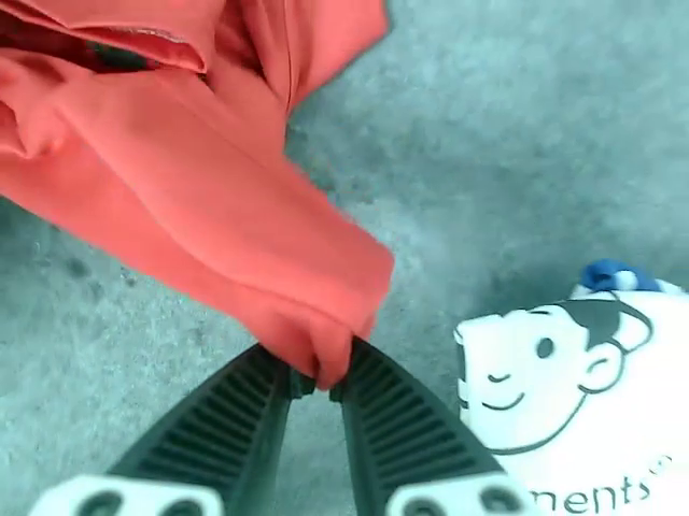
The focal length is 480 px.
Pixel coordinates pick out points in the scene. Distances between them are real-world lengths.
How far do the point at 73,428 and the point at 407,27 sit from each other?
28.7 centimetres

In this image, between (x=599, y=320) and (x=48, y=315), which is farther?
(x=48, y=315)

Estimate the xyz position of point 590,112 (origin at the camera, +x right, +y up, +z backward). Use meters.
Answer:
(0.136, 0.084, -0.281)

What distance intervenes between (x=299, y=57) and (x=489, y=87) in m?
0.110

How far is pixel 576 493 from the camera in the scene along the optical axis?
23.6cm

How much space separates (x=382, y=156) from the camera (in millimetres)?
272

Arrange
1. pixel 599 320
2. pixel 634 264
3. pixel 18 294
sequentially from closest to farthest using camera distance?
pixel 599 320, pixel 18 294, pixel 634 264

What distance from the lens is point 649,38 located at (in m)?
0.280

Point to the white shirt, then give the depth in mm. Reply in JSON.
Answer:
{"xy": [559, 430], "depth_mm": 231}

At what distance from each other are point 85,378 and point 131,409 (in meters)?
0.030

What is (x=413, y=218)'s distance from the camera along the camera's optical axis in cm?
27.8

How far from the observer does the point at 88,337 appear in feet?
0.871

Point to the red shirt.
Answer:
(205,215)

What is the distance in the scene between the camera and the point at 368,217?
0.275 meters

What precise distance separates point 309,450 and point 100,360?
0.419 feet

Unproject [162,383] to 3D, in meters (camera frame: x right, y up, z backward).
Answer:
(-0.108, -0.070, -0.273)

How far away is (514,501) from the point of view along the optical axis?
0.074m

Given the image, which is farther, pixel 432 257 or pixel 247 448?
pixel 432 257

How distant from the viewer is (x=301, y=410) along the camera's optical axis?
28.3 cm
